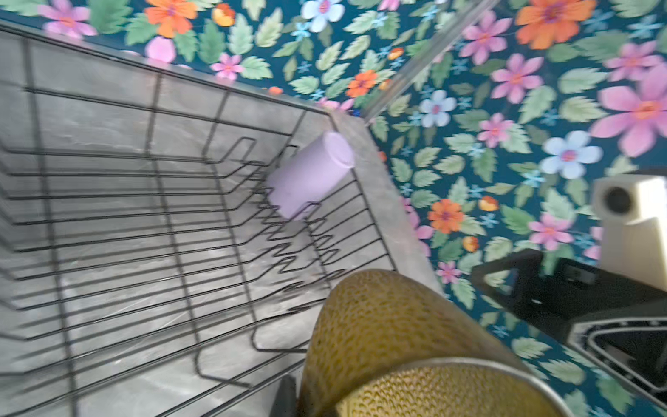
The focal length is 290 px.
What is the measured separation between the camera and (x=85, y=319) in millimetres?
253

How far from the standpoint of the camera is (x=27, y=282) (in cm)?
23.6

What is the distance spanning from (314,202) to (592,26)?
63.1 centimetres

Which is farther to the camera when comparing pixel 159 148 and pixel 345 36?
pixel 345 36

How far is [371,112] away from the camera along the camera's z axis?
0.91 m

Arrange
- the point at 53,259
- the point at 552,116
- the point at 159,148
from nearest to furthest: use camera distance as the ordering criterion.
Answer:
the point at 53,259 → the point at 159,148 → the point at 552,116

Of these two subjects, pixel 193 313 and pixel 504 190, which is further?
pixel 504 190

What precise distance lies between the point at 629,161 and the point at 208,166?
755 mm

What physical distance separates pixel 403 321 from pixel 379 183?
70.9cm

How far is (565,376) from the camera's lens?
0.65m

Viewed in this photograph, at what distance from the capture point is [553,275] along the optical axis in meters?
0.29

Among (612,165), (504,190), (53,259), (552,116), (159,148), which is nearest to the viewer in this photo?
(53,259)

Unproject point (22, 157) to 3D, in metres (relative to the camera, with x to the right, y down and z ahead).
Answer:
(-0.335, -0.052, 0.278)

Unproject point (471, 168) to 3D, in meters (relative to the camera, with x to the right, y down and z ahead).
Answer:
(0.341, -0.090, 0.761)

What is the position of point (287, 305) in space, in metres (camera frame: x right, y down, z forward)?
(-0.072, 0.138, 0.418)

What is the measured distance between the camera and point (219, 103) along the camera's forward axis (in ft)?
1.69

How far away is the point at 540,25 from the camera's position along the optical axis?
667 millimetres

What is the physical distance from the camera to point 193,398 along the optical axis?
283 mm

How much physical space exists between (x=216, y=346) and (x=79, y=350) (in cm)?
13.4

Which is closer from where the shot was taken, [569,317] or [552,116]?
[569,317]

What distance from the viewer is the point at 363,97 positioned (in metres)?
0.86

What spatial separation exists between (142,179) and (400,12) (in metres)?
0.61

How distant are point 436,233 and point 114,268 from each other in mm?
752
